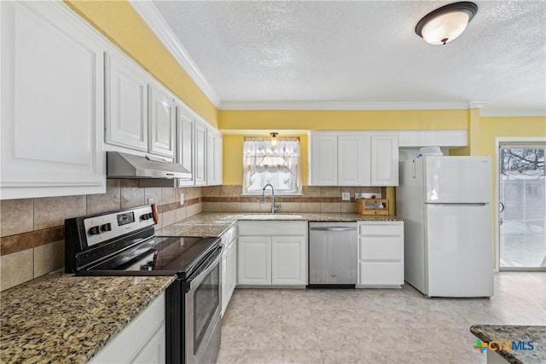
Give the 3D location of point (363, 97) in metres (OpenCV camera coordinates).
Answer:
(1.18, -1.10, 3.44)

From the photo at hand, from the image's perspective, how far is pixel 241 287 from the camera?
334 cm

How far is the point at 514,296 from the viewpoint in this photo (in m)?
3.15

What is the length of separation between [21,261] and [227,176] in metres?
2.99

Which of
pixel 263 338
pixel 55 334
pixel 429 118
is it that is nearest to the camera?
pixel 55 334

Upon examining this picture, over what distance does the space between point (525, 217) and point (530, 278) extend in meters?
0.89

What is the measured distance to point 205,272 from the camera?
5.37ft

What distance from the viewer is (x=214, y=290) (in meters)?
1.93

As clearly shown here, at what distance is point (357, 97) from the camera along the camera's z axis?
345 centimetres

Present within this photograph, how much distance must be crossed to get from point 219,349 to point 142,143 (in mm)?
1711

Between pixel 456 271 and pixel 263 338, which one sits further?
pixel 456 271

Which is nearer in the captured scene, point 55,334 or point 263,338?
point 55,334

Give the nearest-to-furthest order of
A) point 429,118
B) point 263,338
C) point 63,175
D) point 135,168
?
point 63,175
point 135,168
point 263,338
point 429,118

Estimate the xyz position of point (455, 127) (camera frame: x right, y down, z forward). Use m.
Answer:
(2.51, -0.75, 3.63)

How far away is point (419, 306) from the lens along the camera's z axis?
2.88 meters

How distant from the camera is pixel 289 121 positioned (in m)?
3.70

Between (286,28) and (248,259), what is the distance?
2511 millimetres

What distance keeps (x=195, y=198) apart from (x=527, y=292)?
4354 mm

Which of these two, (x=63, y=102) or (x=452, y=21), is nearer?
(x=63, y=102)

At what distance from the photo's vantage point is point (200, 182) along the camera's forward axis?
9.31 feet

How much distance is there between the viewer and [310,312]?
273 cm

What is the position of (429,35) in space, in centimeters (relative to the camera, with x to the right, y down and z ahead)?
(109, -102, 183)

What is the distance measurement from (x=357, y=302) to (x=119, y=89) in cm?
301
